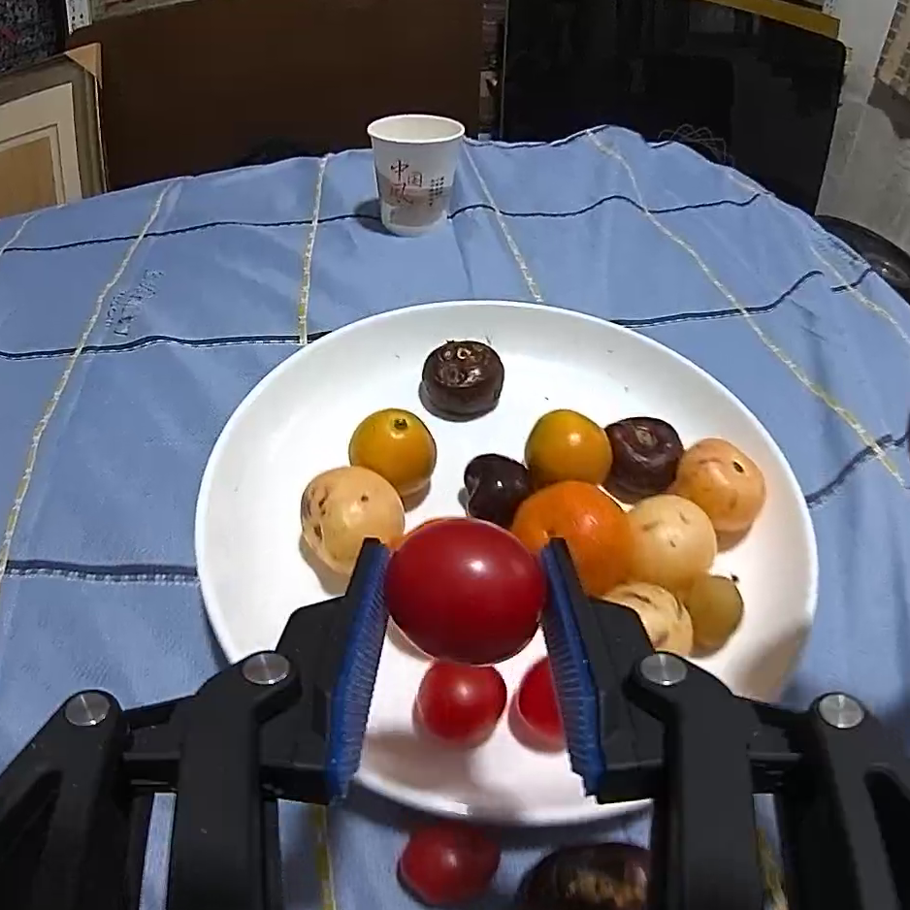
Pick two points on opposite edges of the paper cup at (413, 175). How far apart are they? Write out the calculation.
Physical size ≈ 5.8 cm
Edges: (376, 175), (454, 175)
Size in the image = 454 − 376 = 78 px
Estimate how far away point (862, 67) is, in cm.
119.4
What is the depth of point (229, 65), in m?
1.011
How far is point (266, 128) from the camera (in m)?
1.106
